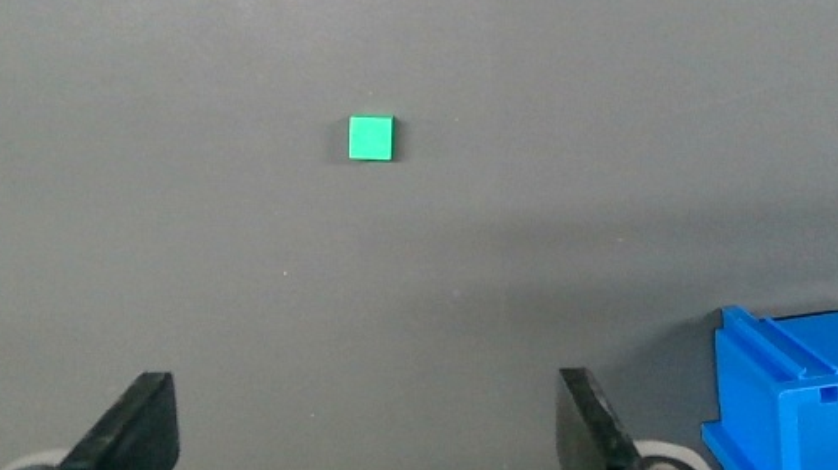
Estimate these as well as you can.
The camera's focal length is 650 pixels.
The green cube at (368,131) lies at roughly 552 mm from the camera.
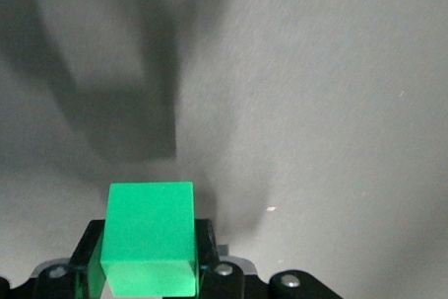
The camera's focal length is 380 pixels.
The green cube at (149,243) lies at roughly 140 mm from the camera.
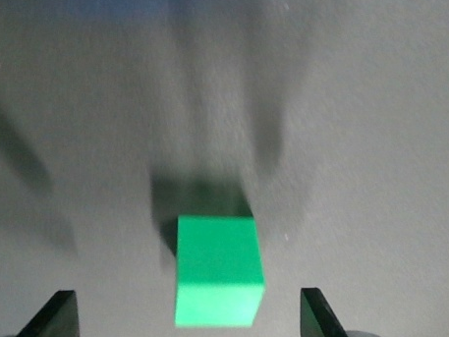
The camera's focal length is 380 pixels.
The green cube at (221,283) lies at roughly 150 mm from the camera.
